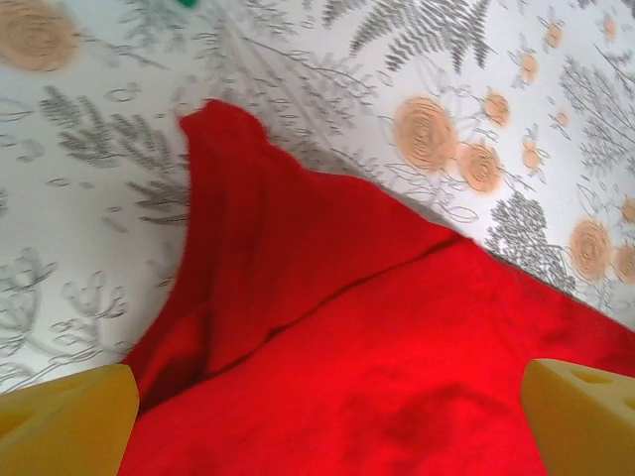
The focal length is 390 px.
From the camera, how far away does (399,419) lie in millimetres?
170

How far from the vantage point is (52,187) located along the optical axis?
13.8 centimetres

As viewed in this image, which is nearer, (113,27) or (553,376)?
(553,376)

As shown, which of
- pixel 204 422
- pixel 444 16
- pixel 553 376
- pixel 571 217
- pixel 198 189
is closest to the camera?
pixel 553 376

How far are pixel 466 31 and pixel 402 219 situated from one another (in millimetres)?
133

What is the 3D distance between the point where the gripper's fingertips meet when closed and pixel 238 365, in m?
0.054

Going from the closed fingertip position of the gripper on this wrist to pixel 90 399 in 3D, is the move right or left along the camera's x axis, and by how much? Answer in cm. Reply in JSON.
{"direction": "left", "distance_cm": 4.9}

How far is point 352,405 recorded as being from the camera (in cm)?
16.3

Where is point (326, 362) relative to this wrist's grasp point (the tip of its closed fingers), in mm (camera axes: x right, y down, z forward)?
(1, 16, 63)

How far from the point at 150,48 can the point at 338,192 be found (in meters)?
0.096

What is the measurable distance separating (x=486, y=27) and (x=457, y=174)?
9.4 cm

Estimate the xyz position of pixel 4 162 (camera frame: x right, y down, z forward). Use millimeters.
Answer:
(-110, -27, 133)

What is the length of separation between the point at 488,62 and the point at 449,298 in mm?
146

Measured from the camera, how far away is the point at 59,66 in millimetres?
141

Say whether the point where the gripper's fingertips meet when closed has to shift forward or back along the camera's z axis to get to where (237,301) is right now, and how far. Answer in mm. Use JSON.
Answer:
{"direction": "forward", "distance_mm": 35}

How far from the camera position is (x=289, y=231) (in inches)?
5.40

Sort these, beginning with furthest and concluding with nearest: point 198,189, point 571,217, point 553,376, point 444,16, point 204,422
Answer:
1. point 571,217
2. point 444,16
3. point 198,189
4. point 204,422
5. point 553,376

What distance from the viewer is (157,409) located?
126mm

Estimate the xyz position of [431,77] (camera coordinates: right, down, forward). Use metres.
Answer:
(0.060, -0.087, 0.209)

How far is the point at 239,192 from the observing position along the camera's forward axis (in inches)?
4.97

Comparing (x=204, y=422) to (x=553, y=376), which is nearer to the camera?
(x=553, y=376)

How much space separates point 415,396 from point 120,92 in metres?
0.178

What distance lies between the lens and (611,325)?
24.6cm

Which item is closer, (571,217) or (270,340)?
(270,340)

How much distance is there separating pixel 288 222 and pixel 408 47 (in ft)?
0.430

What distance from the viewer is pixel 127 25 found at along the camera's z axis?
5.94 inches

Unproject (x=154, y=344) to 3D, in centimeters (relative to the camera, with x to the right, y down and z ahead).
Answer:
(-6.0, 3.8, 13.8)
